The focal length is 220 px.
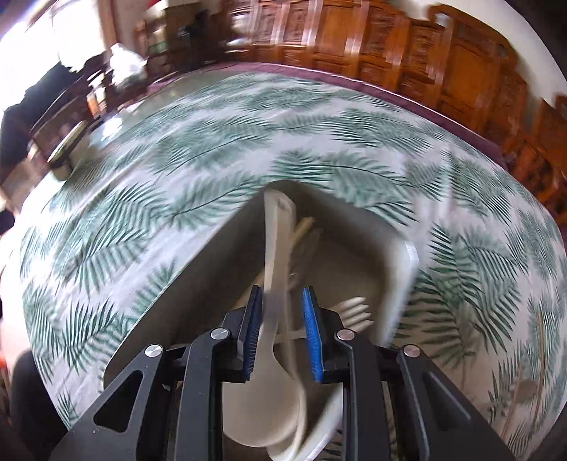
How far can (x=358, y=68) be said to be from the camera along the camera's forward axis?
82.9cm

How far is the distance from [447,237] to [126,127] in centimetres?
65.5

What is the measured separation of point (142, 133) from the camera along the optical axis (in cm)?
34.2

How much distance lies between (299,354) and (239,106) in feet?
1.398

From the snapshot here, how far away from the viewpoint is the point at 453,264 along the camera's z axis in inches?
7.04

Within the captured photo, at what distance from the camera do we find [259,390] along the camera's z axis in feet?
0.405

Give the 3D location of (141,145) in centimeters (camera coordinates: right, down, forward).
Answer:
(-26.0, -17.4, 31.4)

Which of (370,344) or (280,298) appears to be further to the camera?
(280,298)

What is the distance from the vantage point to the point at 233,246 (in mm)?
156

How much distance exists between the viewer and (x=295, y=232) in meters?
0.160

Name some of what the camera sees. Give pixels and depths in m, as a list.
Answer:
- white fork (354, 307): 0.139 m
- white rice spoon (276, 283): 0.124 m
- tray (219, 255): 0.147 m

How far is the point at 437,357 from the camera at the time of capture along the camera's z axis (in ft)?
0.433

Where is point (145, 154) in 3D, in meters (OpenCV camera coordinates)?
(-0.227, -0.141, 0.292)

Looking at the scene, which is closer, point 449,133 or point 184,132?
point 184,132

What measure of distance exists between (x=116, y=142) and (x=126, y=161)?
13.2 centimetres

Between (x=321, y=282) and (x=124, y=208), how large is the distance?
0.254m

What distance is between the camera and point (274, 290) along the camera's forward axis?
12.1 cm

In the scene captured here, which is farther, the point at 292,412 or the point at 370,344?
the point at 292,412
